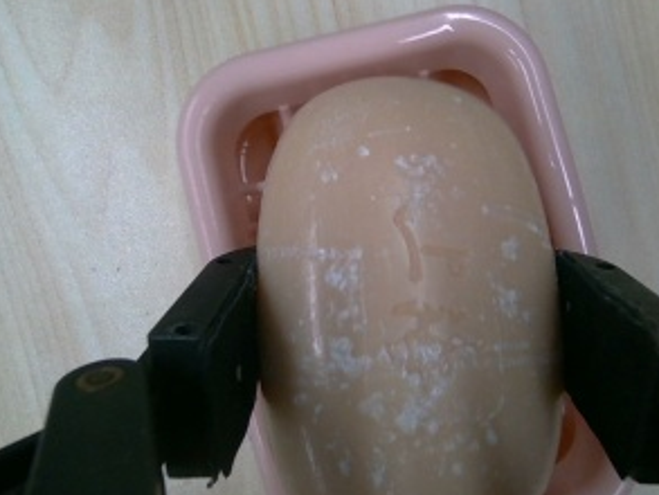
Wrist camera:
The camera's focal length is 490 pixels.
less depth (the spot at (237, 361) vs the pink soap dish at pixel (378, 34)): spot at (237, 361)
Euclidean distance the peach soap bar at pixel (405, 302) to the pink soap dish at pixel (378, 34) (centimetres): 7
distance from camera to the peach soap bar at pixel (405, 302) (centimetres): 7
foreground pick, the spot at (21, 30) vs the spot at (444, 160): spot at (444, 160)
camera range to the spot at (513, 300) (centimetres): 7
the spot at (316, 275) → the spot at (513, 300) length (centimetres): 3
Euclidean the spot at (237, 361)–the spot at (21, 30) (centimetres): 12
